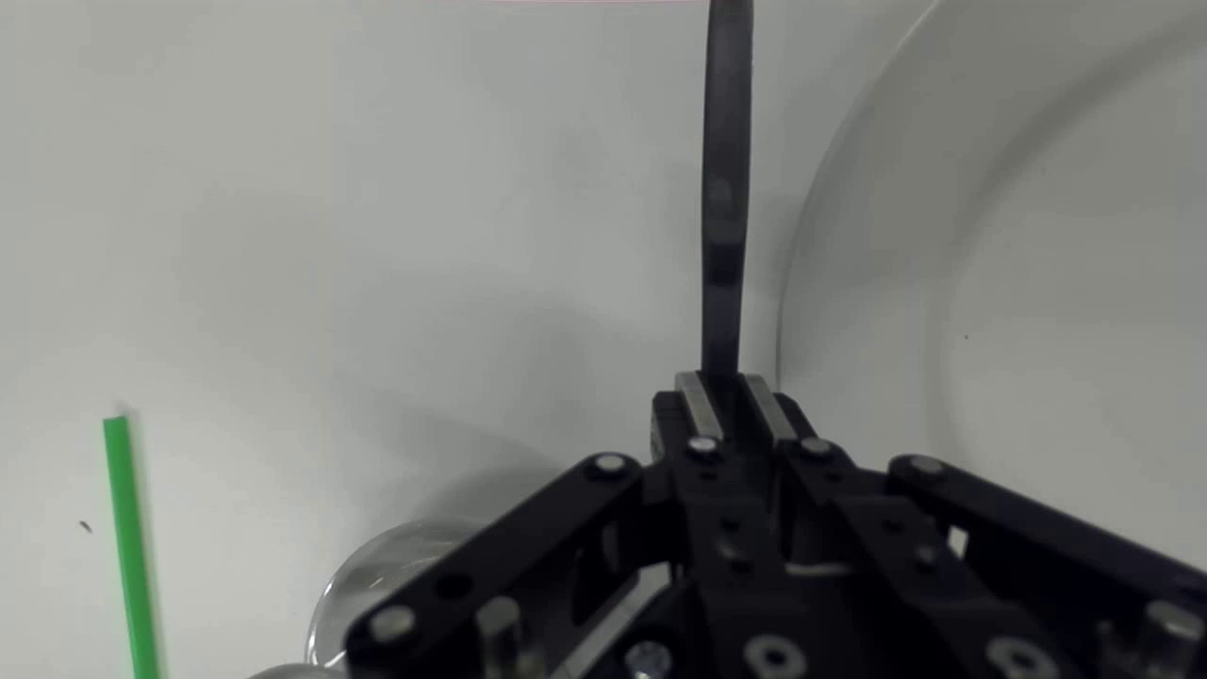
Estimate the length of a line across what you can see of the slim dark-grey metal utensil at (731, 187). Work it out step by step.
True size ≈ 1.1 cm
Endpoints: (702, 187), (749, 188)
Size in the image = sqrt((749 - 702)^2 + (188 - 187)^2) = 47 px
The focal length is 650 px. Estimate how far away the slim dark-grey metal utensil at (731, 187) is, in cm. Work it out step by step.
Distance from the camera = focal length * true size / size in the image = 650 * 1.1 / 47 = 15.2 cm
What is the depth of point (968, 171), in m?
0.17
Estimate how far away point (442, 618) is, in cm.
8.3
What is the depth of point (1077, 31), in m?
0.16
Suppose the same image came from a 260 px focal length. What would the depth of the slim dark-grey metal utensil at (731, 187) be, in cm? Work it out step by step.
Distance from the camera = focal length * true size / size in the image = 260 * 1.1 / 47 = 6.1 cm
